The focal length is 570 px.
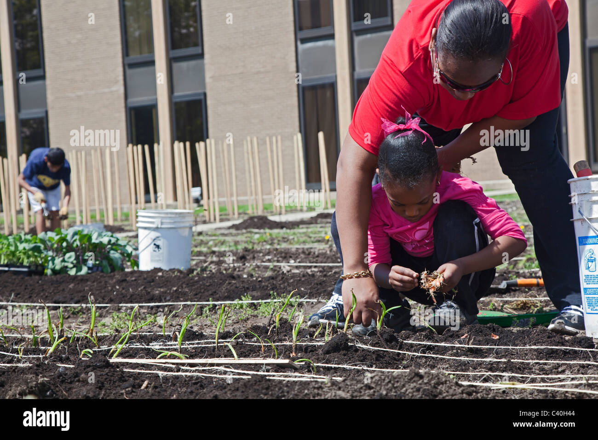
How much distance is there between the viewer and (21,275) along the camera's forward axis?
4516 mm

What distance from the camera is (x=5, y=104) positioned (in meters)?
15.6

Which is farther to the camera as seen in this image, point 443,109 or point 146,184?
point 146,184

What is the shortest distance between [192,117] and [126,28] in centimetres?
308

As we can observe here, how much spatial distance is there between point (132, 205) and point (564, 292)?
799cm

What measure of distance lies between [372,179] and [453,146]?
0.37 metres

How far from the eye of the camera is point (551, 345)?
205 cm

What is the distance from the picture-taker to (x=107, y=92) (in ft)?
48.5

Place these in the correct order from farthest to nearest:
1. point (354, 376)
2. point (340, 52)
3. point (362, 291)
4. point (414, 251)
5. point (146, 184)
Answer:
point (146, 184) → point (340, 52) → point (414, 251) → point (362, 291) → point (354, 376)

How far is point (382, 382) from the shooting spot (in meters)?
1.64

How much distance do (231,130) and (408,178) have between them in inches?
473

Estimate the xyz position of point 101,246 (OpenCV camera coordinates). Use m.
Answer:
(-1.60, 0.22, 4.60)

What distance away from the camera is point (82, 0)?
14969 millimetres

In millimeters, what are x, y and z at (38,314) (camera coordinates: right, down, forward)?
(-1542, 558, 3352)

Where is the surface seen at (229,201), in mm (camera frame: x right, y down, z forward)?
(-1267, -332, 10344)

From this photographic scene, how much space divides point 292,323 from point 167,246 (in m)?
2.21

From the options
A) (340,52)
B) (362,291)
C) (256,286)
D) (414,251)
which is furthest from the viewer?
(340,52)

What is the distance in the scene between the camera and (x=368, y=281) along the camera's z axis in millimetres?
2148

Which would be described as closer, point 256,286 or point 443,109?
point 443,109

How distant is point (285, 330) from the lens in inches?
93.2

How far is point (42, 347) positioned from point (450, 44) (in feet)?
6.34

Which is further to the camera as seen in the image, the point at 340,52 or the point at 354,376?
the point at 340,52

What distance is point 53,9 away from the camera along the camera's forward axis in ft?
49.9
